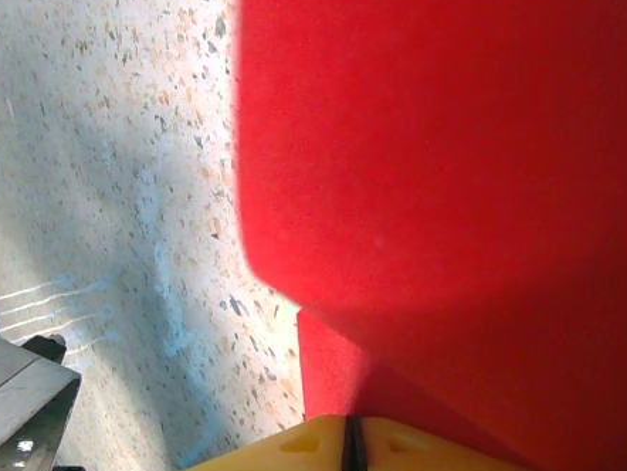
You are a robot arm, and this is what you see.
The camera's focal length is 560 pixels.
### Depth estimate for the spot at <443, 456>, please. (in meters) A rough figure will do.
0.07

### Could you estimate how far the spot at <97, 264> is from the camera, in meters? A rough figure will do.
0.21

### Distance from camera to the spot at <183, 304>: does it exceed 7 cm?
yes

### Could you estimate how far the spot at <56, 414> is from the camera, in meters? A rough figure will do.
0.13

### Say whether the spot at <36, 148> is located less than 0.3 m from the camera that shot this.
yes

